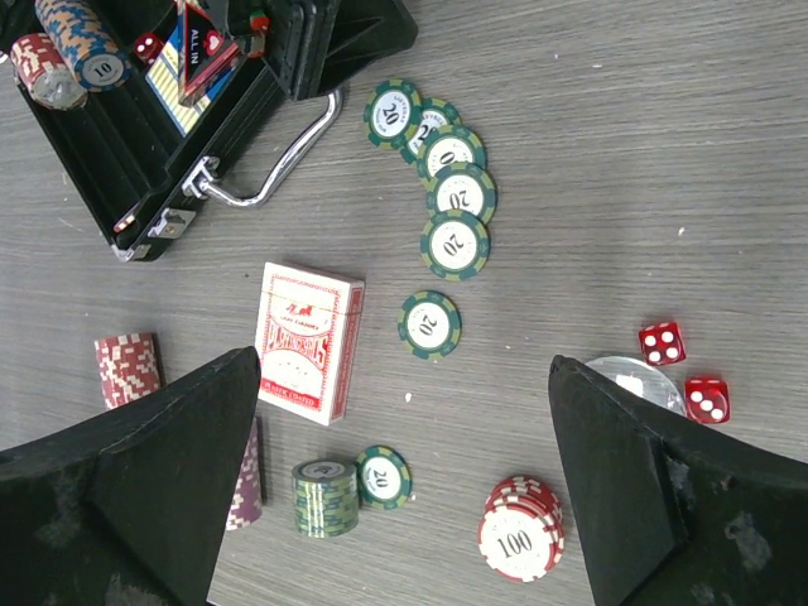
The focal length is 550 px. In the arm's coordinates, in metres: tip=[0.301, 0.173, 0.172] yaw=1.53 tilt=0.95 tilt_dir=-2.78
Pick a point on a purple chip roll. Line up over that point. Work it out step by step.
Purple chip roll: pixel (245, 510)
Going straight down, the gripper lands at: (548, 328)
Gap right in the picture ≈ -0.194 m
Gap up in the picture ≈ -0.129 m
Picture right, in the arm's axes = (cos(yaw), sin(yaw)) = (cos(1.53), sin(1.53)) = (0.041, 0.999)
Picture up, in the arm's axes = (-sin(yaw), cos(yaw)) = (-0.999, 0.041)
Move = gap right × picture right + gap up × picture up = -0.194 × (0.041, 0.999) + (-0.129) × (-0.999, 0.041) = (0.121, -0.199) m
New position = tip + move = (0.301, 0.173) + (0.121, -0.199) = (0.422, -0.026) m
Distance to move = √(0.121² + (-0.199)²) = 0.233 m
Lined up already (within 0.02 m)? 0.233 ≥ 0.02, so no
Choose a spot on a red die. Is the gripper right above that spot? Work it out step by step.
Red die: pixel (703, 388)
Going straight down, the gripper lands at: (548, 328)
Gap right in the picture ≈ 0.074 m
Gap up in the picture ≈ -0.023 m
Picture right, in the arm's axes = (cos(yaw), sin(yaw)) = (cos(1.53), sin(1.53)) = (0.041, 0.999)
Picture up, in the arm's axes = (-sin(yaw), cos(yaw)) = (-0.999, 0.041)
Move = gap right × picture right + gap up × picture up = 0.074 × (0.041, 0.999) + (-0.023) × (-0.999, 0.041) = (0.026, 0.073) m
New position = tip + move = (0.301, 0.173) + (0.026, 0.073) = (0.327, 0.246) m
Distance to move = √(0.026² + 0.073²) = 0.077 m
Lined up (within 0.02 m)? 0.077 ≥ 0.02, so no
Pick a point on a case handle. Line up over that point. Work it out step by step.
Case handle: pixel (201, 186)
Going straight down, the gripper lands at: (548, 328)
Gap right in the picture ≈ -0.215 m
Gap up in the picture ≈ 0.085 m
Picture right, in the arm's axes = (cos(yaw), sin(yaw)) = (cos(1.53), sin(1.53)) = (0.041, 0.999)
Picture up, in the arm's axes = (-sin(yaw), cos(yaw)) = (-0.999, 0.041)
Move = gap right × picture right + gap up × picture up = -0.215 × (0.041, 0.999) + 0.085 × (-0.999, 0.041) = (-0.094, -0.211) m
New position = tip + move = (0.301, 0.173) + (-0.094, -0.211) = (0.207, -0.038) m
Distance to move = √((-0.094)² + (-0.211)²) = 0.231 m
Lined up already (within 0.02 m)? 0.231 ≥ 0.02, so no
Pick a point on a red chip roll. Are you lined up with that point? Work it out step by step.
Red chip roll: pixel (126, 356)
Going straight down, the gripper lands at: (548, 328)
Gap right in the picture ≈ -0.302 m
Gap up in the picture ≈ -0.032 m
Picture right, in the arm's axes = (cos(yaw), sin(yaw)) = (cos(1.53), sin(1.53)) = (0.041, 0.999)
Picture up, in the arm's axes = (-sin(yaw), cos(yaw)) = (-0.999, 0.041)
Move = gap right × picture right + gap up × picture up = -0.302 × (0.041, 0.999) + (-0.032) × (-0.999, 0.041) = (0.020, -0.303) m
New position = tip + move = (0.301, 0.173) + (0.020, -0.303) = (0.321, -0.130) m
Distance to move = √(0.020² + (-0.303)²) = 0.304 m
Lined up (within 0.02 m)? 0.304 ≥ 0.02, so no
